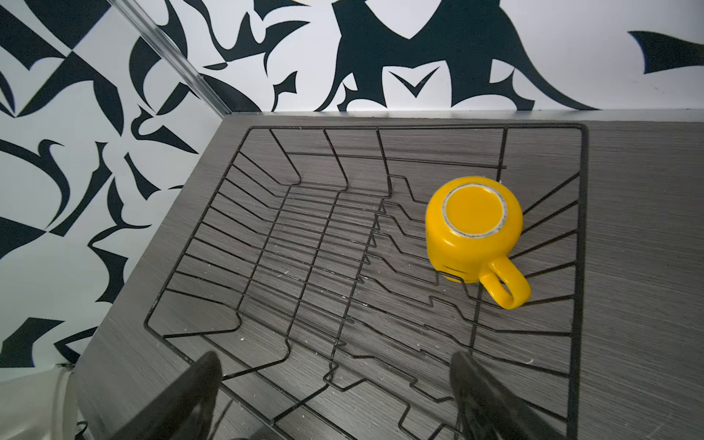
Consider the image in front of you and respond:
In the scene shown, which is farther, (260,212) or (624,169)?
(260,212)

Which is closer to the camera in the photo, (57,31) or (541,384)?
(541,384)

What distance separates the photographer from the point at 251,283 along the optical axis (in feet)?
1.46

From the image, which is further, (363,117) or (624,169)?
(363,117)

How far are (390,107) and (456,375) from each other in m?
0.50

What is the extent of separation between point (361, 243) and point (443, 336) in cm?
15.4

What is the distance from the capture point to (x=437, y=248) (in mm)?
243

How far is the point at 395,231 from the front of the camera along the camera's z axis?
37.5 cm

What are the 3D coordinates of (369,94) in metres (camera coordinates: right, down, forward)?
(0.069, -0.244, 0.500)

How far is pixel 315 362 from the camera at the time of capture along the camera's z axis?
344mm

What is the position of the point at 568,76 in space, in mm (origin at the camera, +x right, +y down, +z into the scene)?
(318, -186, 336)

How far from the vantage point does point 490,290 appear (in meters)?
0.22

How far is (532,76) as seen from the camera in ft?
1.16

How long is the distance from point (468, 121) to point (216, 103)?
694 millimetres

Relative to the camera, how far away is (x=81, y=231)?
57.3cm

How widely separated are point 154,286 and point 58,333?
0.26 m

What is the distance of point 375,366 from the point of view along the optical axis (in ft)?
1.02

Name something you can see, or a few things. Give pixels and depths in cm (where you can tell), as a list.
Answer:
- yellow mug (472,228): 21.5 cm
- grey wood-grain table (640,267)
- black-and-white patterned wall (76,152): 54.1 cm
- black wire dish rack (304,244)
